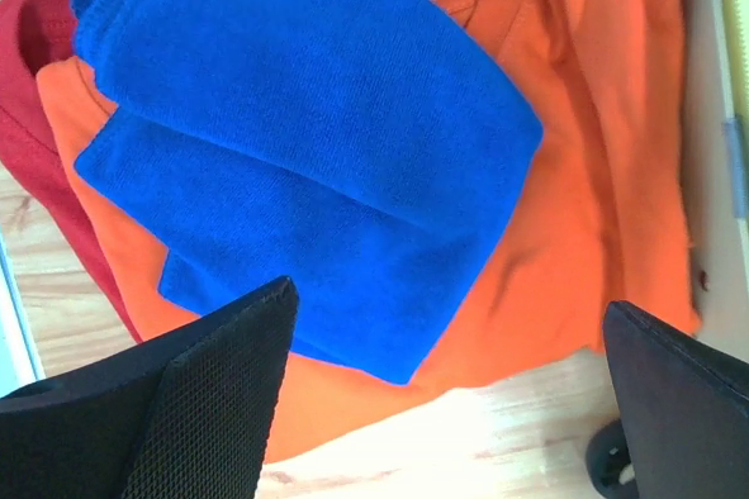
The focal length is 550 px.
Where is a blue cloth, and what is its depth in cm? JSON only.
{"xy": [313, 146], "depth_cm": 20.3}
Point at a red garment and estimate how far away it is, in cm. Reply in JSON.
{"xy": [18, 34], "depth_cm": 23.2}
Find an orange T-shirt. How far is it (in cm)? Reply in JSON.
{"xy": [570, 13], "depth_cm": 20.8}
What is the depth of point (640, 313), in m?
0.132
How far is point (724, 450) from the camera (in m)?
0.088
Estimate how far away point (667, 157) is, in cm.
20.7
